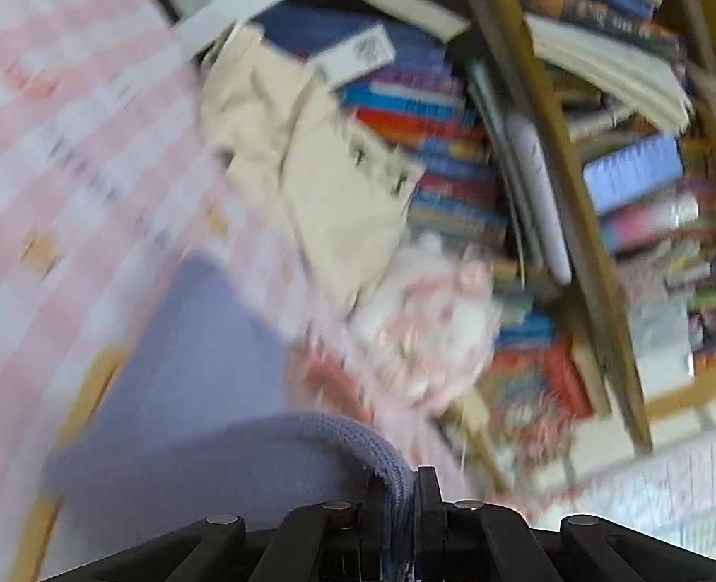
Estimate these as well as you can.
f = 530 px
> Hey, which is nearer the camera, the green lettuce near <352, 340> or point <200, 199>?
no green lettuce in this image
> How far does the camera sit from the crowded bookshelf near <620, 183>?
628 mm
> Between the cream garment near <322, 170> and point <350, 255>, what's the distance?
101 mm
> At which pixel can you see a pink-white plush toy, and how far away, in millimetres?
<428, 325>, 613 mm
